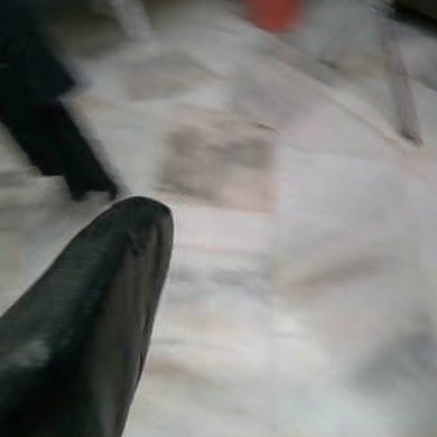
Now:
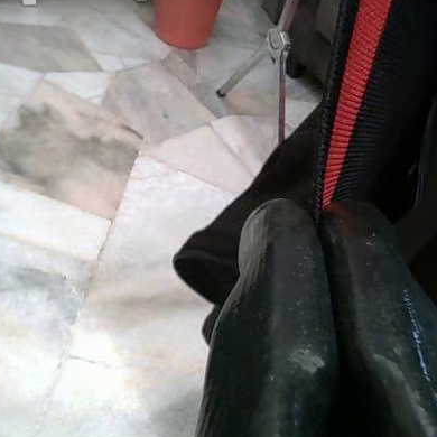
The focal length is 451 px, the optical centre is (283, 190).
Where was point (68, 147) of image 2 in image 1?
[216, 158]
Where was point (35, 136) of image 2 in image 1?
[190, 157]
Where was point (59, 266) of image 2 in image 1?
[245, 264]
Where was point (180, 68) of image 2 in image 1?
[287, 52]
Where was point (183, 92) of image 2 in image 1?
[295, 74]
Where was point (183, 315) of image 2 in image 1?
[359, 281]
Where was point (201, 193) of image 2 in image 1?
[340, 166]
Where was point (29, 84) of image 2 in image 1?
[169, 112]
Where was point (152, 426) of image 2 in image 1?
[362, 382]
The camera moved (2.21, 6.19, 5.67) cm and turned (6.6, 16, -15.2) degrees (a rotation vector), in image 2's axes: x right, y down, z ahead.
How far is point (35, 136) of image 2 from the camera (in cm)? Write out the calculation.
Match in image 1: (190, 157)
Lens distortion: small
Without the rotation = (190, 157) rotated by (-6.6, -16, 15.2) degrees = (56, 165)
Shift in y = 165 − 136 = 29 px
Pixels from centre = 165 − 190 = -25 px
Depth = (focal length × move down − pixels from centre × move ahead) / shift = (451 × 6.19 − (-25) × 5.67) / 29 = (2791.69 − (-141.75)) / 29 = 2933.44 / 29 = 101.2 cm
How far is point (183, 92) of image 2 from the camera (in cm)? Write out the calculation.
Match in image 1: (295, 74)
Lens distortion: small
Without the rotation = (295, 74) rotated by (-6.6, -16, 15.2) degrees = (193, 116)
Shift in y = 116 − 92 = 24 px
Pixels from centre = 116 − 190 = -74 px
Depth = (focal length × move down − pixels from centre × move ahead) / shift = (451 × 6.19 − (-74) × 5.67) / 24 = (2791.69 − (-419.58)) / 24 = 3211.27 / 24 = 133.8 cm
